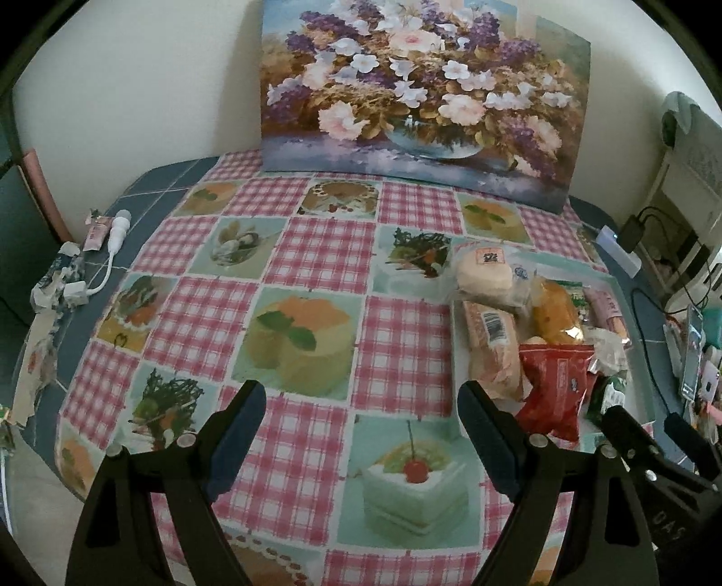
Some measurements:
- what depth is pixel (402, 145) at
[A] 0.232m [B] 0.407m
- [B] 0.407m
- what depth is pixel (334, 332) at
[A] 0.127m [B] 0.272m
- [B] 0.272m
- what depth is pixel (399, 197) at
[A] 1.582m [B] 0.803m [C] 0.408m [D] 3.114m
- [C] 0.408m
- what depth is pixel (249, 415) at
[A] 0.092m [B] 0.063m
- [A] 0.092m
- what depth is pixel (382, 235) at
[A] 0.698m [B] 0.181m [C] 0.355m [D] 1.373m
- [C] 0.355m
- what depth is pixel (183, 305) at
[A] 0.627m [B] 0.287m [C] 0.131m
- [B] 0.287m
